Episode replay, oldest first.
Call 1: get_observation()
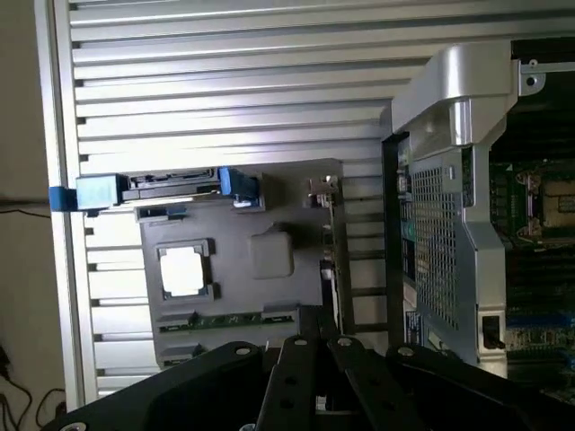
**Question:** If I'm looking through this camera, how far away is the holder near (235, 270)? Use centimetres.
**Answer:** 37.3 centimeters.

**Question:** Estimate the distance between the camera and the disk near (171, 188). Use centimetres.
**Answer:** 22.2 centimeters.

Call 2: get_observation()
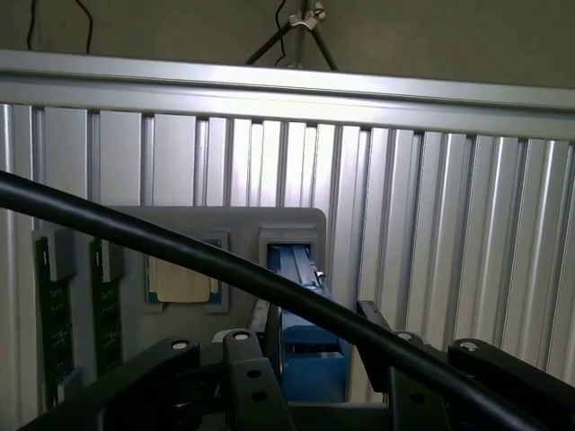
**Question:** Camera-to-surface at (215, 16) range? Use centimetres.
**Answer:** 107.8 centimeters.

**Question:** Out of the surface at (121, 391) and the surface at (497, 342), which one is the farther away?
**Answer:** The surface at (497, 342).

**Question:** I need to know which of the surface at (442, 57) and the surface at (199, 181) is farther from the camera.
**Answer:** The surface at (442, 57).

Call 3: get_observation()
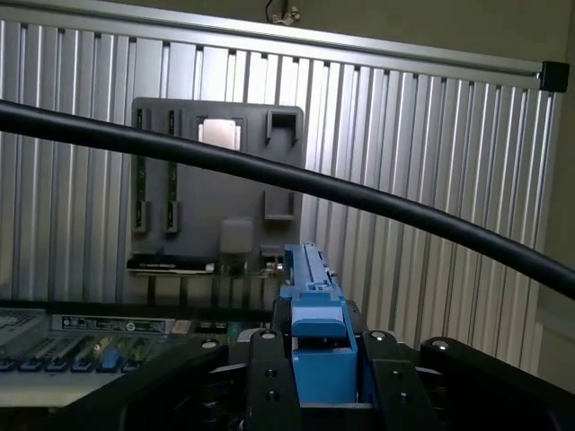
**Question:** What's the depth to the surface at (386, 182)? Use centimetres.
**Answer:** 46.8 centimeters.

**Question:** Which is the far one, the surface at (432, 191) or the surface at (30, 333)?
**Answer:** The surface at (432, 191).

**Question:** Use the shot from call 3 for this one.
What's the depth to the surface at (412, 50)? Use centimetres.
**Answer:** 46.2 centimeters.

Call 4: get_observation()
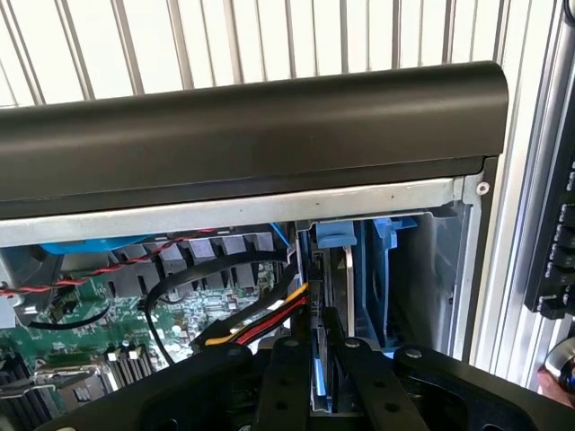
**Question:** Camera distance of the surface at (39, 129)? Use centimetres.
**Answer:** 12.2 centimeters.

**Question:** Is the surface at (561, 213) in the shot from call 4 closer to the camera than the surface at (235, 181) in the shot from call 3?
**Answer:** Yes.

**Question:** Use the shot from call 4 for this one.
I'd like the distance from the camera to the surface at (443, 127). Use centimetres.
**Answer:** 12.1 centimeters.

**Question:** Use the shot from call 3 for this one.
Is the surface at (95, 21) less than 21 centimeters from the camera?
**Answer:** No.

